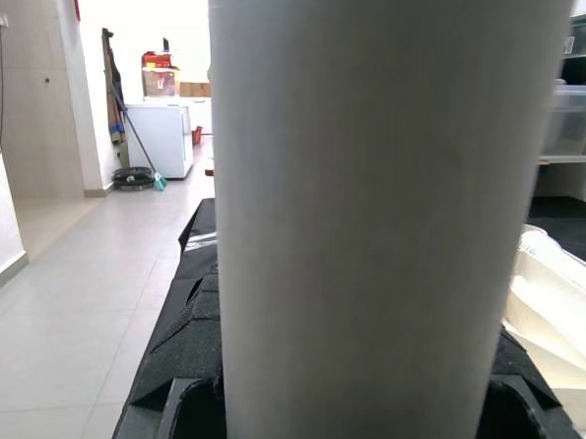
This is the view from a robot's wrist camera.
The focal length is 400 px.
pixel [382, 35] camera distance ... 41 mm
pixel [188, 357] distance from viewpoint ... 63 mm
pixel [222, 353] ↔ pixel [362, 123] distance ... 41 mm
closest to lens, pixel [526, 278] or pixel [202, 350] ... Pixel [202, 350]
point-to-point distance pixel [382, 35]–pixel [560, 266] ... 514 mm
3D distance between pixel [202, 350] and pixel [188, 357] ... 2 mm
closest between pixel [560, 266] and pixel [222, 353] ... Pixel [222, 353]
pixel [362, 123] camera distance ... 44 mm
